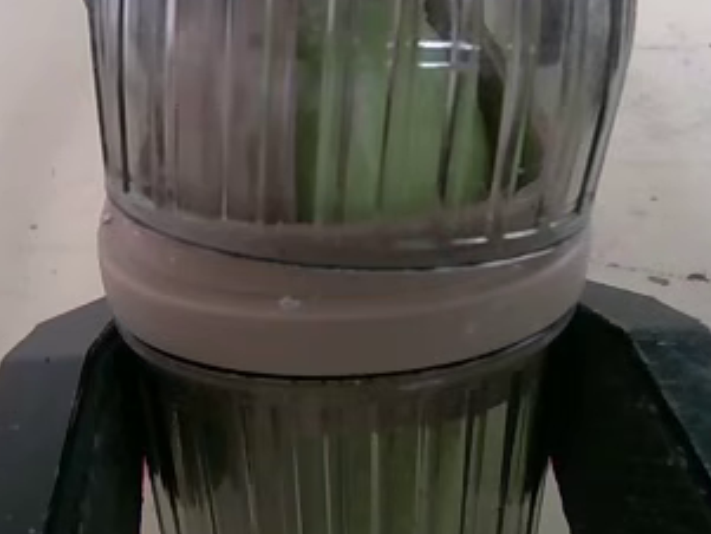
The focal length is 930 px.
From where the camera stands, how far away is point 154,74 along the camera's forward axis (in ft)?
0.208

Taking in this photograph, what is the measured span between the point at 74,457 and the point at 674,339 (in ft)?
0.151

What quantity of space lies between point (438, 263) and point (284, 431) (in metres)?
0.019

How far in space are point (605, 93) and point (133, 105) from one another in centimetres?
3.5

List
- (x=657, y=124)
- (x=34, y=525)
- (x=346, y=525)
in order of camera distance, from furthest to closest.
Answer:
(x=657, y=124) → (x=346, y=525) → (x=34, y=525)

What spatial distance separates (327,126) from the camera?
62 millimetres

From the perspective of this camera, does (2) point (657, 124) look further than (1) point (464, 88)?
Yes

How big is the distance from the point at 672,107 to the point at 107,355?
0.697 ft

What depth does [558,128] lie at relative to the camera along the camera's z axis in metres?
0.067

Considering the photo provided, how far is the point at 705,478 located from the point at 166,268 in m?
0.039

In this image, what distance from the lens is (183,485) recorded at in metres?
0.084

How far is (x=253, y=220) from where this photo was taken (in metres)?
0.065

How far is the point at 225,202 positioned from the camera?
0.212 ft

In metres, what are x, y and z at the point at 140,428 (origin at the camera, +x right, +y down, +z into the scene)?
(-0.020, 0.015, 0.086)

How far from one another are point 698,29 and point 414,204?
255 millimetres

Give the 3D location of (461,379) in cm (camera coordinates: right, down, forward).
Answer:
(0.8, 0.9, 7.3)

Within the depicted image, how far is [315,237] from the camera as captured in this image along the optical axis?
0.065 meters

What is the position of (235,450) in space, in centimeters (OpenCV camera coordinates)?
(-1.0, 1.5, 7.7)

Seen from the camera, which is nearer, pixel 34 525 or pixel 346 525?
pixel 34 525

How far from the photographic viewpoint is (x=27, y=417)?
66 millimetres

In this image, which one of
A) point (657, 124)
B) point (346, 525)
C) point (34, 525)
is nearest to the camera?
point (34, 525)

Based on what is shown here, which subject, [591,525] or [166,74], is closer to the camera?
[166,74]

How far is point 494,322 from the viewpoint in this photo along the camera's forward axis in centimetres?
7.1
